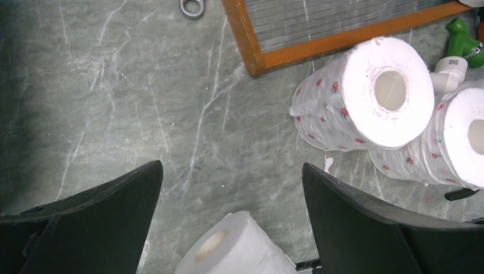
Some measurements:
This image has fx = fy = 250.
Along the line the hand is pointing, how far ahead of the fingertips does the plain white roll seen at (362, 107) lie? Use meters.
0.091 meters
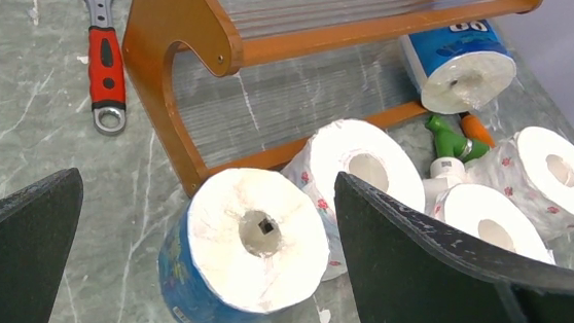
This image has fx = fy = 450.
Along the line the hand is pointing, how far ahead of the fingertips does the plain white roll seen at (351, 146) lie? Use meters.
0.147 meters
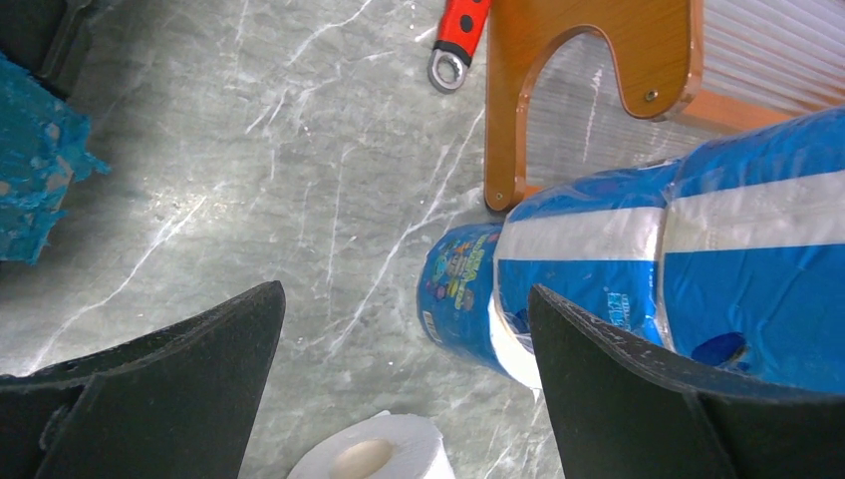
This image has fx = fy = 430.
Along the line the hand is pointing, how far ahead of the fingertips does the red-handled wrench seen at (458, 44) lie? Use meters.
0.254 meters
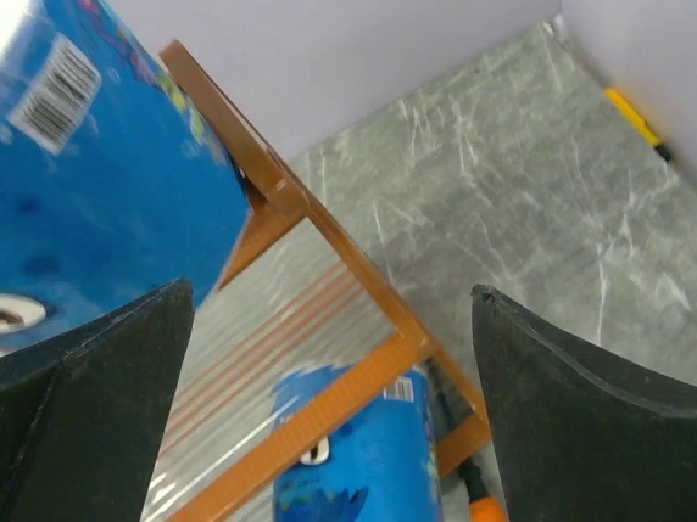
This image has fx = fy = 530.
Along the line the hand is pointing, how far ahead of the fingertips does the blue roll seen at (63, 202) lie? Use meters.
0.005 meters
